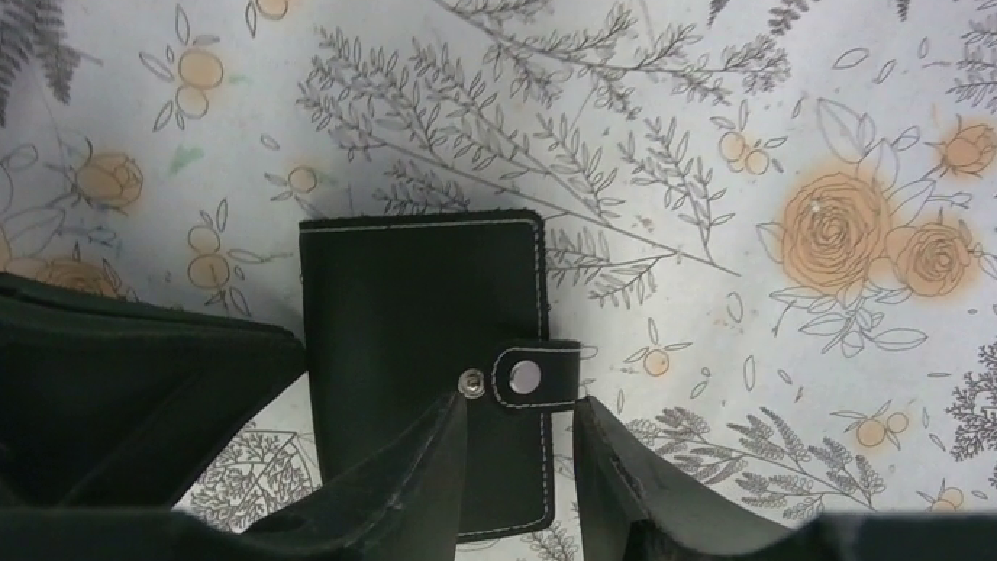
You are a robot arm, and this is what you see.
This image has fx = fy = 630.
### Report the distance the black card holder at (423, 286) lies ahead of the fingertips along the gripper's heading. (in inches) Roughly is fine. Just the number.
2

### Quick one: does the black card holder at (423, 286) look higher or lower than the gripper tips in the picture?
higher

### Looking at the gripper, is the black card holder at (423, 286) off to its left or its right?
left

